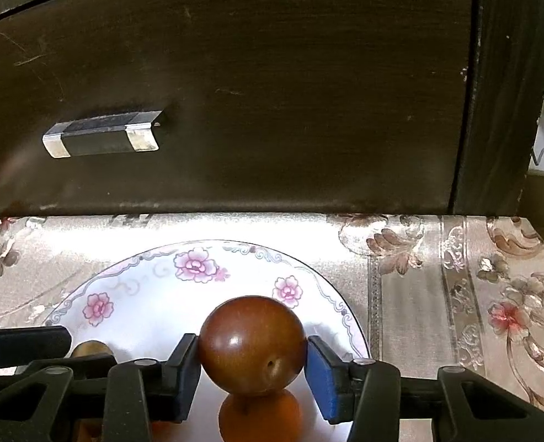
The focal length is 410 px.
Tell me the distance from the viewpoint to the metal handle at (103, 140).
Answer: approx. 9.4 inches
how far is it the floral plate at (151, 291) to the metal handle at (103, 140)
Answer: approx. 3.9 inches
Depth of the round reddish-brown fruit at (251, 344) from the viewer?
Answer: approx. 4.8 inches
